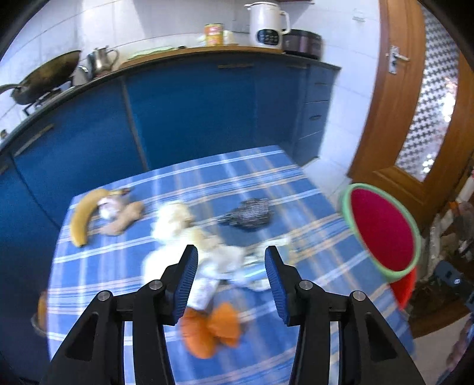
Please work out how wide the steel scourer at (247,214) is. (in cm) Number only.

4.4

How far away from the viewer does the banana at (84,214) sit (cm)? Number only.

27.2

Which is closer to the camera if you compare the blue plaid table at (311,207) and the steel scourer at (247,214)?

steel scourer

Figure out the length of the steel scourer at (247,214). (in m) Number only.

0.083

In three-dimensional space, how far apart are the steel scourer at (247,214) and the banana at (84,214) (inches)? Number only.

12.3

